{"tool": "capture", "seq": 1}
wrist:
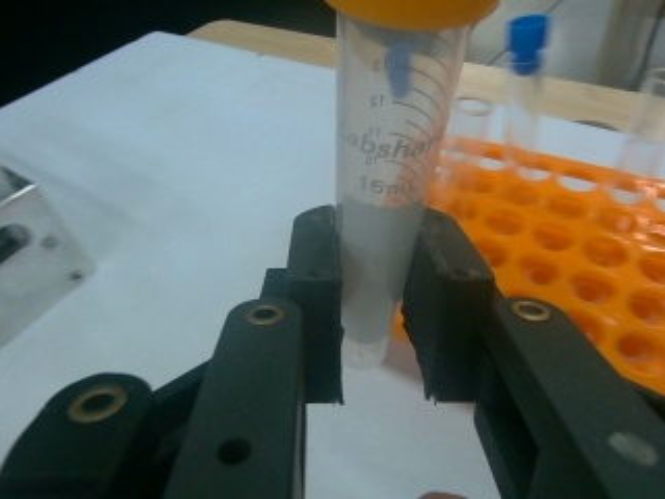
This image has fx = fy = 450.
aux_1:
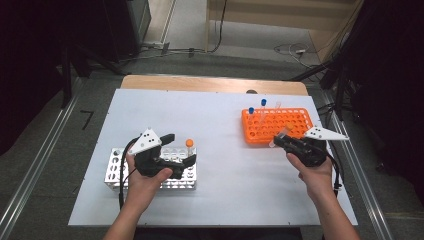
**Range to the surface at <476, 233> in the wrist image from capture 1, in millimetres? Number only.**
212

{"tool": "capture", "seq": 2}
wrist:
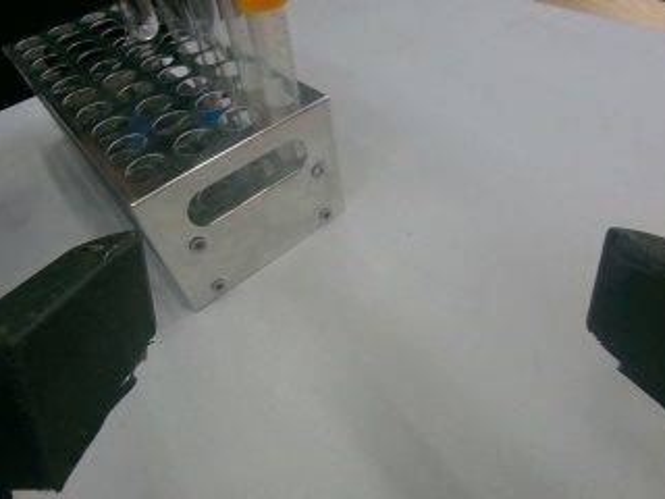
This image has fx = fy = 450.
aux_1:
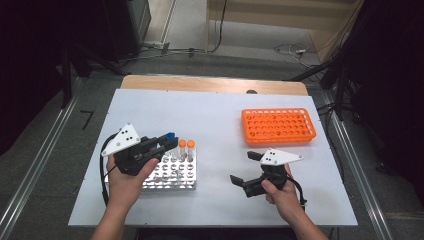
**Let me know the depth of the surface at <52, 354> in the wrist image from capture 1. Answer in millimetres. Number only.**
260

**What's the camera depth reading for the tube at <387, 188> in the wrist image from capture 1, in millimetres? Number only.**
73

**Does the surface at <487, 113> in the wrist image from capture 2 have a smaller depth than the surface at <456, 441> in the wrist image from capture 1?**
No.

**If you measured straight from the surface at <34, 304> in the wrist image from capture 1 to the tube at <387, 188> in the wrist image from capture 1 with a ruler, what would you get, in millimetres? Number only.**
282

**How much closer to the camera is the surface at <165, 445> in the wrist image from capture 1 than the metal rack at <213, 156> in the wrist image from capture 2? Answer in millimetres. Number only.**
128

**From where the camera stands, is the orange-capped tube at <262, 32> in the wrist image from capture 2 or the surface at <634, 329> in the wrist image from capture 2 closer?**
surface at <634, 329> in the wrist image from capture 2

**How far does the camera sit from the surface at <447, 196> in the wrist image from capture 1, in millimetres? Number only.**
232

